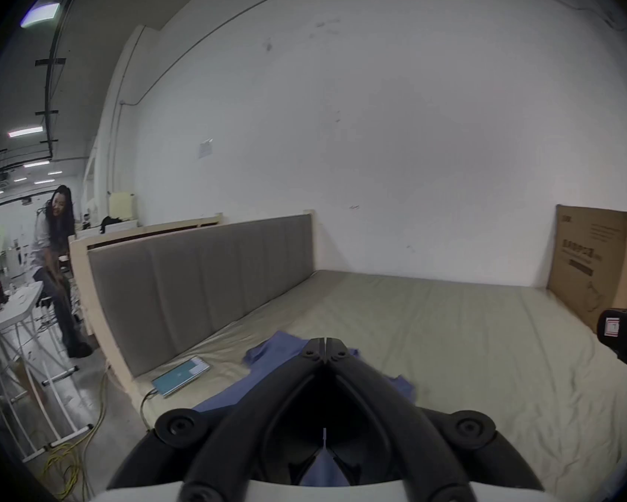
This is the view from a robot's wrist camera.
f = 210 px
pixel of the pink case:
not in the image
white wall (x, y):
<394, 117>
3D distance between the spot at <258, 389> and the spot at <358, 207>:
1194 mm
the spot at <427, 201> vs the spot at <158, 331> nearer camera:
the spot at <158, 331>
